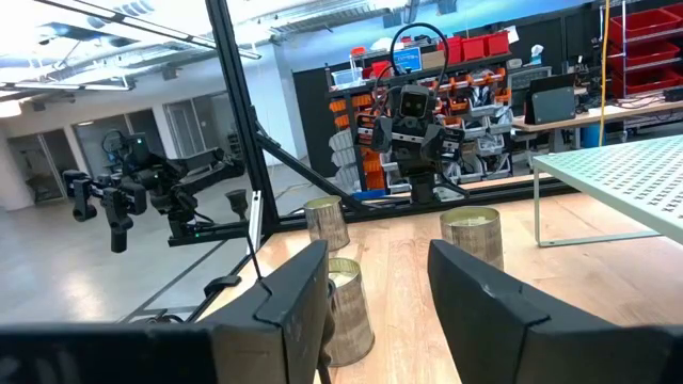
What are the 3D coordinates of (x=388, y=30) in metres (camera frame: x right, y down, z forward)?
(0.568, -2.017, 4.230)

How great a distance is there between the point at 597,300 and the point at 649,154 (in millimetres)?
182

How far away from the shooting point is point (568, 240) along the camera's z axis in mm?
513

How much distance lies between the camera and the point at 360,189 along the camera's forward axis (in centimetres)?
290.3

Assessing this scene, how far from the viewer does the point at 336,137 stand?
280.8cm

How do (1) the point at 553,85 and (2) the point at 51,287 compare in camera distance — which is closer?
(1) the point at 553,85

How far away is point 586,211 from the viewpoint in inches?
23.58

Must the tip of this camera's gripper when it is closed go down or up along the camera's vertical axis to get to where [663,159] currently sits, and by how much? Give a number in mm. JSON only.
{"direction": "up", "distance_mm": 56}

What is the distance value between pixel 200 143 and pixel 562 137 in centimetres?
400.1

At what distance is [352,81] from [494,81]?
976 mm

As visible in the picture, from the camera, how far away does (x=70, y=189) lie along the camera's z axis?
0.651 m

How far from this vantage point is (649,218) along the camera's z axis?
255 mm

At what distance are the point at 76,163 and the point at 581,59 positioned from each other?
19.690 feet

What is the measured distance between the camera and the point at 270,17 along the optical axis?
409.6cm

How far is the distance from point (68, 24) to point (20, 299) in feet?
8.741

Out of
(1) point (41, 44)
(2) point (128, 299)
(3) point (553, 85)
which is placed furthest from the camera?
(1) point (41, 44)

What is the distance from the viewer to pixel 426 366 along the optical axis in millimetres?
335

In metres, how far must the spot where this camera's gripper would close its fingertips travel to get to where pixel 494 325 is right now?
0.047

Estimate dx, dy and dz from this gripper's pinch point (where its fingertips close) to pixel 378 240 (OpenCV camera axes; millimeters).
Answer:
(57, 70, 550)

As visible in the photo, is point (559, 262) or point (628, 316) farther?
point (559, 262)

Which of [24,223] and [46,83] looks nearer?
[46,83]

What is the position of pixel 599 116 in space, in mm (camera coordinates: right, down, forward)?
(1467, -443, 1954)

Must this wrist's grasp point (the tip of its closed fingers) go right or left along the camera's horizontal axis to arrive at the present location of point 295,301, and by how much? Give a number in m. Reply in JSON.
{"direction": "left", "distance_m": 0.020}

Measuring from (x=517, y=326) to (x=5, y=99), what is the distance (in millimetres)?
5912

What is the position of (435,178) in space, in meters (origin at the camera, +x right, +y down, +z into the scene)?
(0.208, -0.035, 0.772)

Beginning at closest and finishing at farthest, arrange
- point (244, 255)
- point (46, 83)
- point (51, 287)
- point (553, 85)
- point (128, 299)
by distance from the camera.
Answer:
point (244, 255) → point (553, 85) → point (128, 299) → point (51, 287) → point (46, 83)

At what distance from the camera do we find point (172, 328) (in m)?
0.035
